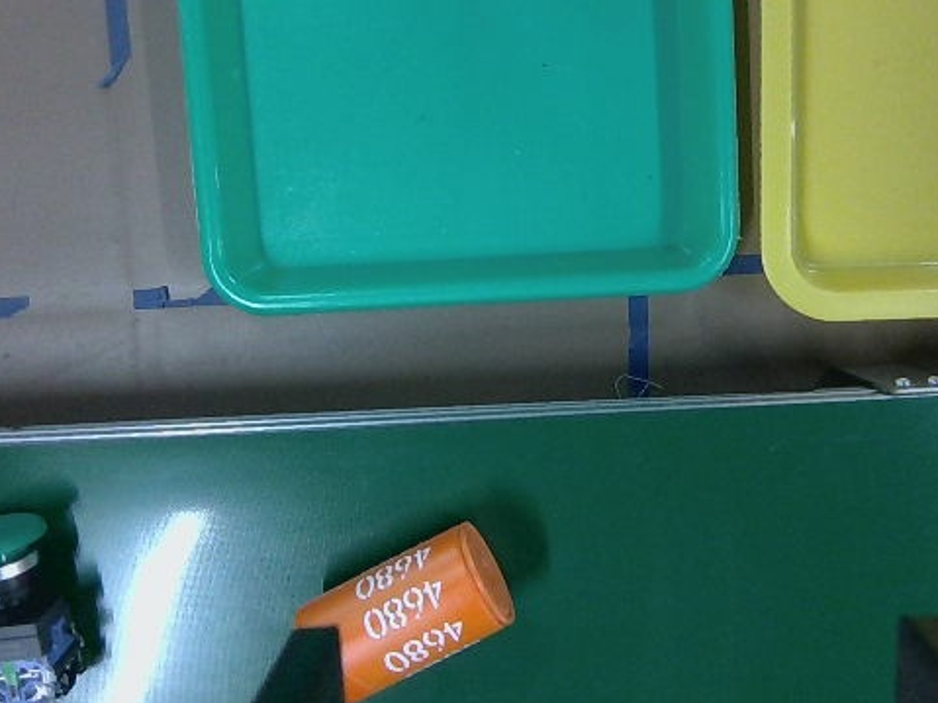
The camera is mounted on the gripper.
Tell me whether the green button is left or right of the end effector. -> left
